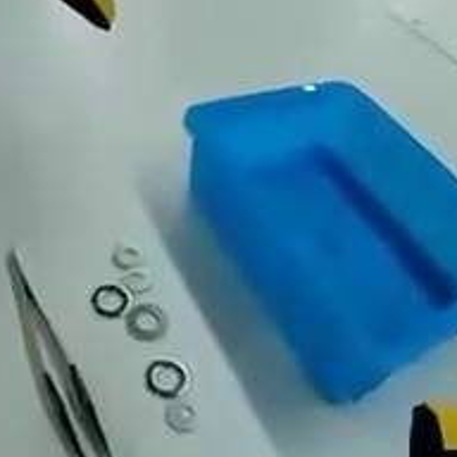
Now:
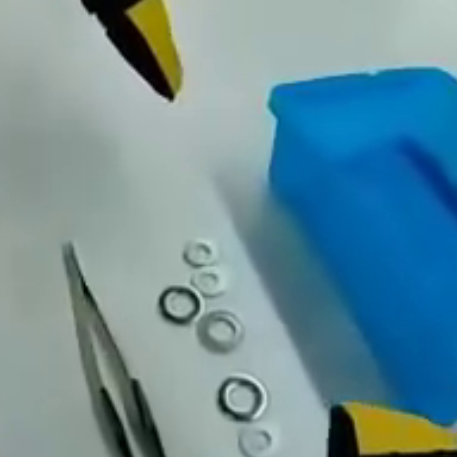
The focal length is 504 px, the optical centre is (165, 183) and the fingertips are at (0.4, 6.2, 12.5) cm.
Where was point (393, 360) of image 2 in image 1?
[302, 342]
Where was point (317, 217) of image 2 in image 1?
[231, 220]
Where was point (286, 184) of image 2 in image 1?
[203, 193]
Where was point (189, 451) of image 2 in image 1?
[122, 424]
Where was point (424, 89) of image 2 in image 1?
[333, 102]
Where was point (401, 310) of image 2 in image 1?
[301, 296]
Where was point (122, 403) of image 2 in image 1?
[63, 385]
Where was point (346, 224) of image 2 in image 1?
[252, 225]
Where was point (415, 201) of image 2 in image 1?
[324, 202]
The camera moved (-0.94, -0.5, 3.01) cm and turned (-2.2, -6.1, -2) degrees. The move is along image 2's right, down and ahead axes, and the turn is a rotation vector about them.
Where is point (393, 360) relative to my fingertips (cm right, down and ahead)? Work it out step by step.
In image 1: (302, 342)
Lens distortion: too large to triangulate
Depth by eye ≈ 17.3 cm
Right of the camera ≈ 8.9 cm
Down from the camera ≈ 6.9 cm
From the fingertips = (right, down, depth) − fingertips = (8.9, 6.9, 17.3) − (0.4, 6.2, 12.5) = (8.5, 0.7, 4.8) cm
Would the fingertips close on that exact spot? no
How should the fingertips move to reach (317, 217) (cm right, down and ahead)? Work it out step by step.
In image 1: (231, 220)
Lens distortion: too large to triangulate
Depth by eye ≈ 21.5 cm
Right of the camera ≈ 6.7 cm
Down from the camera ≈ 1.5 cm
From the fingertips = (right, down, depth) − fingertips = (6.7, 1.5, 21.5) − (0.4, 6.2, 12.5) = (6.3, -4.7, 9.0) cm
Would the fingertips close on that exact spot? no
